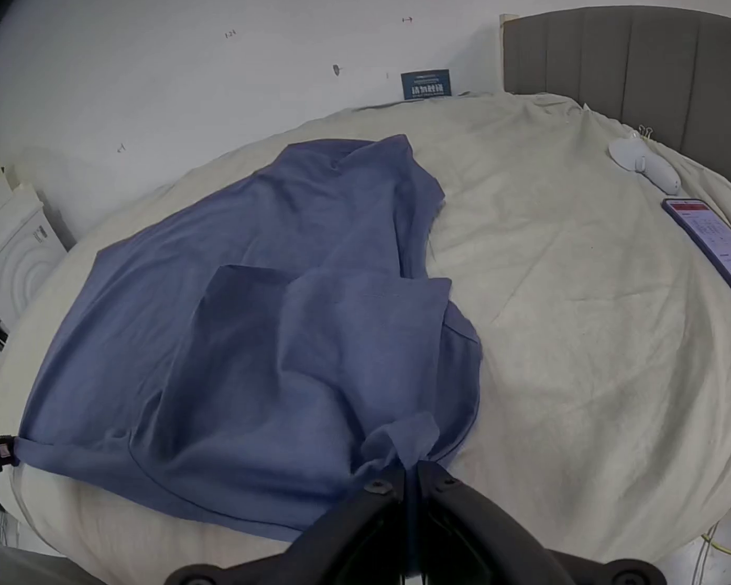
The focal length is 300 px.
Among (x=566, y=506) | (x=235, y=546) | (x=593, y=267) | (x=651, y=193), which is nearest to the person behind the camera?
(x=566, y=506)

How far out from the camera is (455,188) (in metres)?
0.291

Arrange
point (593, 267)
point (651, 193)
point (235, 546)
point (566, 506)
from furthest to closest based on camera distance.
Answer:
point (651, 193), point (593, 267), point (235, 546), point (566, 506)

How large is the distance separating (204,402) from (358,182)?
0.259 meters

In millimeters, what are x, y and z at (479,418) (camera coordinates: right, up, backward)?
(55, -61, -129)

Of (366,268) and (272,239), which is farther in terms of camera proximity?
(272,239)

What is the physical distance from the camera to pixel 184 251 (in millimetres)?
337

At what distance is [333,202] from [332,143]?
5.30 inches

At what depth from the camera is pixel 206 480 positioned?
0.441 ft

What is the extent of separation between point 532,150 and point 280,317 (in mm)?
372

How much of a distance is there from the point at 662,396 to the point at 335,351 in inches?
7.60

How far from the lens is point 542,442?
11.0 cm

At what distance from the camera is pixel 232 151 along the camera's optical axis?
937 mm

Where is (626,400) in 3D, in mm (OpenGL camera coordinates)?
(136, -53, -107)

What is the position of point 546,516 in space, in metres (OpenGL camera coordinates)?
(0.077, -0.097, -0.087)

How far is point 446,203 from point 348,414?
0.216 m

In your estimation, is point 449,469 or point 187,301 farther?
point 187,301

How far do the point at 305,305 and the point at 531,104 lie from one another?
26.44 inches

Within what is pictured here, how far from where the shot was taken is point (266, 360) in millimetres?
183

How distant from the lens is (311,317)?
0.187 m

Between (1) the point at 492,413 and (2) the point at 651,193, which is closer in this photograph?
(1) the point at 492,413

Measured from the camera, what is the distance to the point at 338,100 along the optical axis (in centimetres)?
97.6

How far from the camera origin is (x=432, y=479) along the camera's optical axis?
0.260 ft
